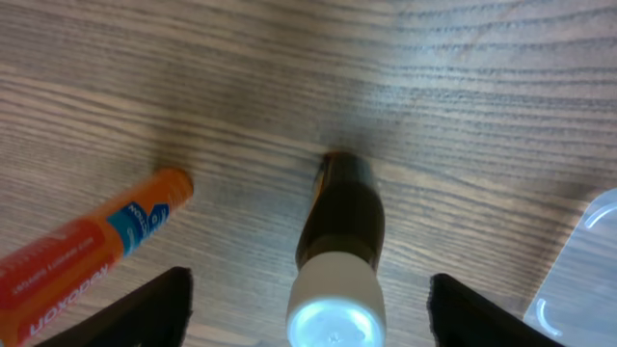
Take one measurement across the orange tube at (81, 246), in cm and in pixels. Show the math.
True span ≈ 2.6 cm
Edge pixels: (64, 226), (105, 274)
Span in pixels = √((105 - 64)² + (274 - 226)²) = 63 px
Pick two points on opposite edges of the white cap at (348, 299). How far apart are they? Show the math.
True span ≈ 2.7 cm
Edge pixels: (289, 299), (383, 299)
Span in pixels = 383 - 289 = 94 px
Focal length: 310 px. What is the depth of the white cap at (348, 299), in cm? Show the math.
Depth = focal length × true span / span in pixels = 310 × 2.7 / 94 = 8.9 cm
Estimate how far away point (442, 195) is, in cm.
18.6
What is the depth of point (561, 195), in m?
0.178
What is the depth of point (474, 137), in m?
0.174
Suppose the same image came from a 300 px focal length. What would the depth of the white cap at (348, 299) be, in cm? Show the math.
Depth = focal length × true span / span in pixels = 300 × 2.7 / 94 = 8.6 cm
